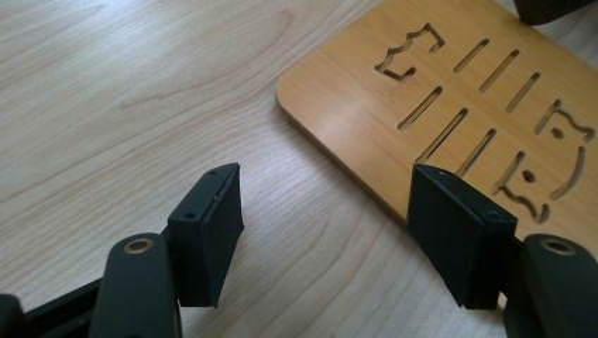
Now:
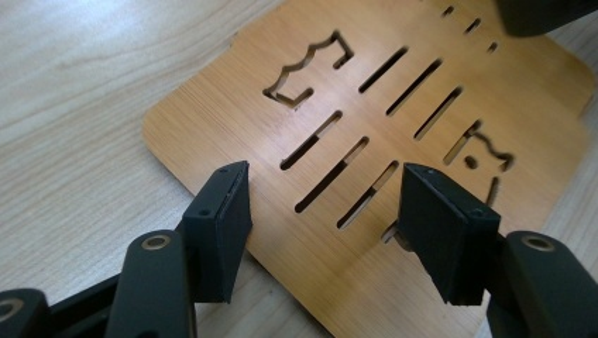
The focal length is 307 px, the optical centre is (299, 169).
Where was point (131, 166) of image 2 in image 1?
hidden
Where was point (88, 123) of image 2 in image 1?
[148, 162]
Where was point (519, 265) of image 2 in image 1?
on the gripper
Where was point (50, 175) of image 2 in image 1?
[113, 215]
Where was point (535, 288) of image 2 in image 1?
on the gripper
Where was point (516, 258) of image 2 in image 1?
on the gripper
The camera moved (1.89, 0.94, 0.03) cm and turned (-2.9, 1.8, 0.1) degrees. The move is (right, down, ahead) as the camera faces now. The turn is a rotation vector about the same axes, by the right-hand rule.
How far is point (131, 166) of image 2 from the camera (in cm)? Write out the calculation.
In image 1: hidden, so can't triangulate
Depth by eye ≈ 11.7 cm
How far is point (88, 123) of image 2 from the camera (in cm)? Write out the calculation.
In image 1: (148, 162)
Lens distortion: small
Without the rotation = (148, 162) rotated by (2.9, -1.8, -0.1) degrees = (135, 146)
Parallax in x = 135 − 88 = 47 px
Pixels from centre = 135 − 299 = -164 px
Depth = (focal length × move right − pixels from centre × move ahead) / parallax = (307 × 1.89 − (-164) × 0.03) / 47 = (580.23 − (-4.92)) / 47 = 585.15 / 47 = 12.4 cm
